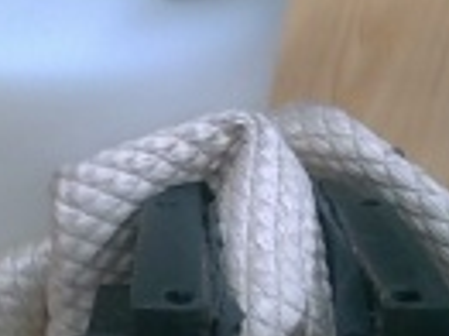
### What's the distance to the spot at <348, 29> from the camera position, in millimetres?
About 336 mm

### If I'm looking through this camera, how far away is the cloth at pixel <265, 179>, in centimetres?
About 9.1 cm

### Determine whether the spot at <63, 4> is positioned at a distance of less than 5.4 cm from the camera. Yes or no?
No

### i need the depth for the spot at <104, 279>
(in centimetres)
About 9.4 cm

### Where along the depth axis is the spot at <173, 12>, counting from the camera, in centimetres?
About 11.5 cm

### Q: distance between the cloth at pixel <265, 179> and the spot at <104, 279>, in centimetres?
About 2.4 cm

